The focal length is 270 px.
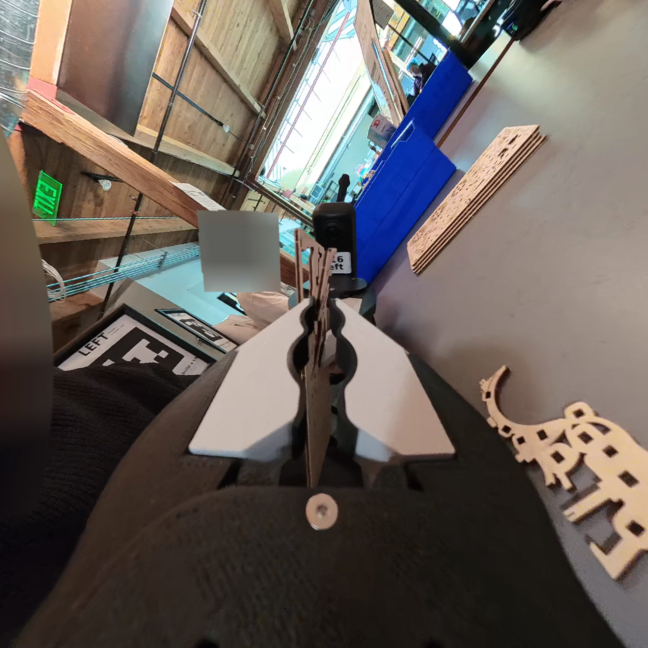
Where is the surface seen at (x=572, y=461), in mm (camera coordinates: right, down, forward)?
(90, 50, 99)

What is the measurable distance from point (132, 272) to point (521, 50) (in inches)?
179.19

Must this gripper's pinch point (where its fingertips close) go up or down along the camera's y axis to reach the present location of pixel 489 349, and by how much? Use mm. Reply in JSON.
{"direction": "down", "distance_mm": 30}

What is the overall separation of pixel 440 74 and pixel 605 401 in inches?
37.82

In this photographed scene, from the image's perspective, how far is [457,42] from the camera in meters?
1.21

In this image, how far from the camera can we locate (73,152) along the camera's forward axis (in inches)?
105.50

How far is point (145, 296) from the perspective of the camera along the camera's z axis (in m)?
3.95

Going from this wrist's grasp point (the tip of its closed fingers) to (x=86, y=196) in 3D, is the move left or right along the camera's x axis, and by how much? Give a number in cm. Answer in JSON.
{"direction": "left", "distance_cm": 273.7}

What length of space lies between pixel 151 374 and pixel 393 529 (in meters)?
0.44

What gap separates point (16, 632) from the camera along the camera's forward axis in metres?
0.16

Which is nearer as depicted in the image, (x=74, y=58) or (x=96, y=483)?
(x=96, y=483)

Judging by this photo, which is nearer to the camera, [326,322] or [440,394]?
[440,394]

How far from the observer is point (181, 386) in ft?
1.42

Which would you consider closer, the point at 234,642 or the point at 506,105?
the point at 234,642

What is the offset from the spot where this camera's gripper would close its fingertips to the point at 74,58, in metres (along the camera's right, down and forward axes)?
(-1.639, -1.731, 1.635)

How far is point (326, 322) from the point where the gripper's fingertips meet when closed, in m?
0.04

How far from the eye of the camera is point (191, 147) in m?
4.28

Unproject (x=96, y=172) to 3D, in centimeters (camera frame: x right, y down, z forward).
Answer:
(-256.2, -170.6, 306.5)

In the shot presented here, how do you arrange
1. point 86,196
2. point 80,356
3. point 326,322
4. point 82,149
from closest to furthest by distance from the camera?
point 326,322 → point 80,356 → point 82,149 → point 86,196

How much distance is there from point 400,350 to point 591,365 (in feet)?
0.28

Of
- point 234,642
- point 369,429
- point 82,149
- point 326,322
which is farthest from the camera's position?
point 82,149

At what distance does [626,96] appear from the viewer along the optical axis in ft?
0.60

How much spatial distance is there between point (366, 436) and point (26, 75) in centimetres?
250.0

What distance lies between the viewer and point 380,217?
0.47m

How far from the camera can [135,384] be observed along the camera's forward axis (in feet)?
1.20

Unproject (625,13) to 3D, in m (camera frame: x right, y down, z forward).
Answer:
(0.271, -0.279, 0.244)

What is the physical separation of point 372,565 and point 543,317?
157mm
